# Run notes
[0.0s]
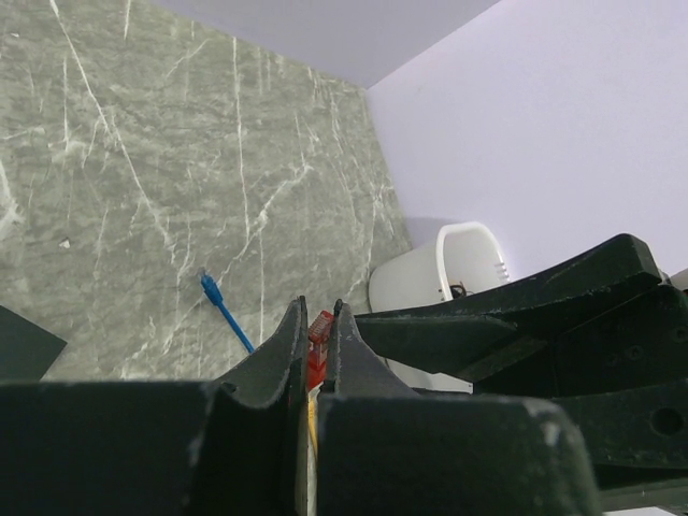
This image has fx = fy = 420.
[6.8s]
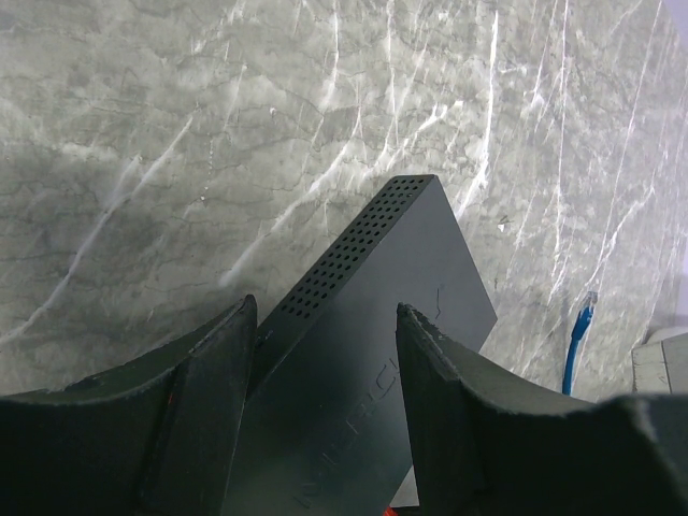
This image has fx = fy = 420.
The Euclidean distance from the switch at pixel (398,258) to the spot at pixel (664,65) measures 20.6 in.
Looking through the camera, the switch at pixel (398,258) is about 7.0 in away.
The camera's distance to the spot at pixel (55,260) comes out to 4.6 in.
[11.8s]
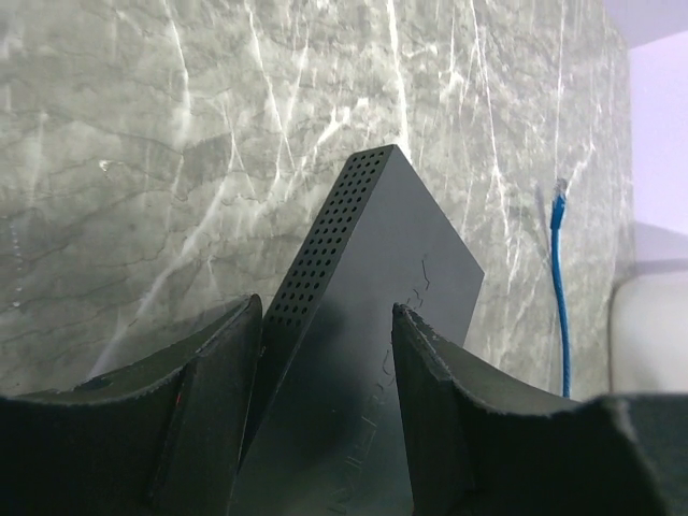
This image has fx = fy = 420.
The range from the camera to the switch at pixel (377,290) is 6.5 in.
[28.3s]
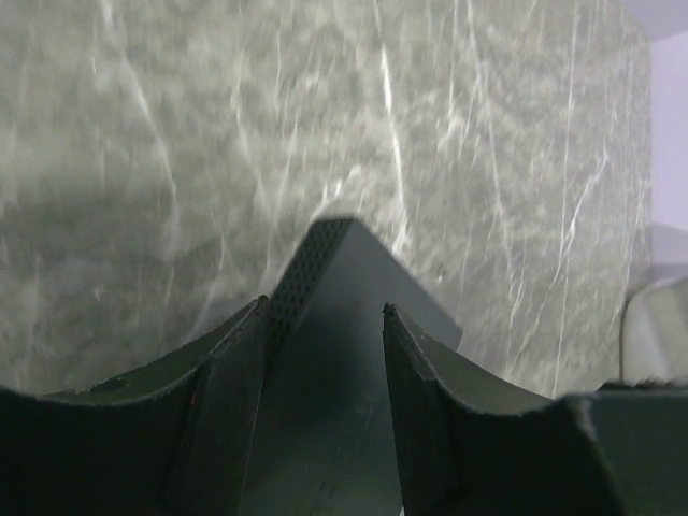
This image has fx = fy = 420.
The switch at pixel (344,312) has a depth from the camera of 6.7 in.
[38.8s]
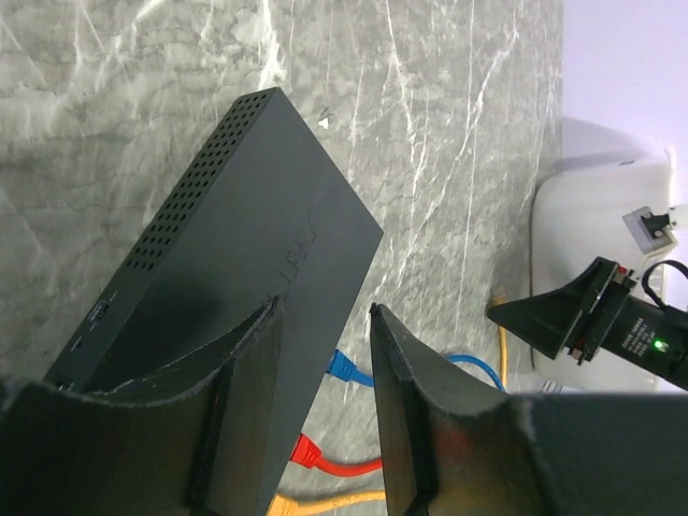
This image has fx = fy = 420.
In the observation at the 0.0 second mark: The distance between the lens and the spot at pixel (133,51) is 18.0 in.
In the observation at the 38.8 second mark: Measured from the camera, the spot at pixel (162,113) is 6.1 in away.
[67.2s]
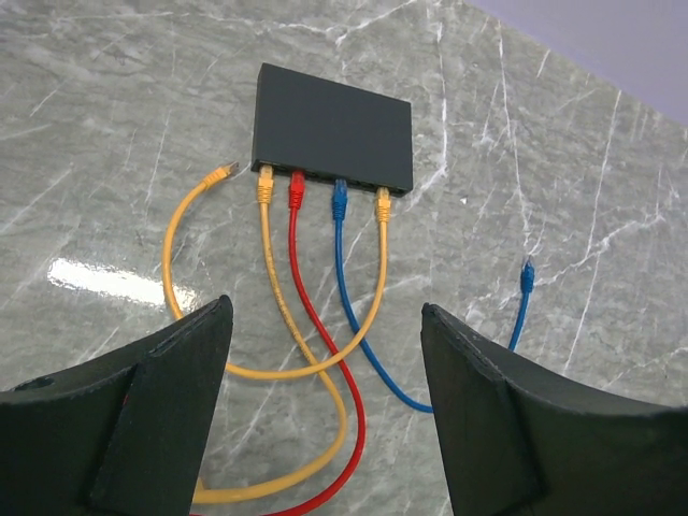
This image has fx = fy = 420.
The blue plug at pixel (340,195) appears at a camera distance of 15.6 in.
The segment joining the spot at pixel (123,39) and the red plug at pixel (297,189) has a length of 7.9 in.
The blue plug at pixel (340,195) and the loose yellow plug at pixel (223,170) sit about 4.3 in from each other.
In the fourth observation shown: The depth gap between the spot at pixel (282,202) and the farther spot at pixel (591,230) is 10.8 in.
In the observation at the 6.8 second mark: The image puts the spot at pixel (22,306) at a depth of 4.4 in.
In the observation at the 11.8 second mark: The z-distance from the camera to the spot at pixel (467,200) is 10.6 in.
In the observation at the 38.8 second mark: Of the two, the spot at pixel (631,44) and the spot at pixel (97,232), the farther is the spot at pixel (631,44).
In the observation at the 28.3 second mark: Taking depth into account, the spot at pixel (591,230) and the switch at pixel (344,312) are 15.3 in apart.
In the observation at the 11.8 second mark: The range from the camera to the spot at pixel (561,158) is 16.2 in.
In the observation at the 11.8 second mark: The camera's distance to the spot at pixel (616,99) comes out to 23.5 in.
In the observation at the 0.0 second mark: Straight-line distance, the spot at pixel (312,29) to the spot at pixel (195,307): 18.5 in.
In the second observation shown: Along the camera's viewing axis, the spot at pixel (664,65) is 19.2 in out.
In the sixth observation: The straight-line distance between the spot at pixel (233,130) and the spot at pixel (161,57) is 3.5 in.
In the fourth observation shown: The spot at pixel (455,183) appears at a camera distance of 10.3 in.
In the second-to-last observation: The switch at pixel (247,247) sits 6.1 in from the camera.
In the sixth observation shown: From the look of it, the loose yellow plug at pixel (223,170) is 14.0 in from the camera.
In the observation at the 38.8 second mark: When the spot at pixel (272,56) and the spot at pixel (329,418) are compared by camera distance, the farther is the spot at pixel (329,418).
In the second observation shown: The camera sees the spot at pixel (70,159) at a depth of 4.6 in.
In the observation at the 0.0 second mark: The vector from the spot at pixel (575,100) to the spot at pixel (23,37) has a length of 28.4 in.
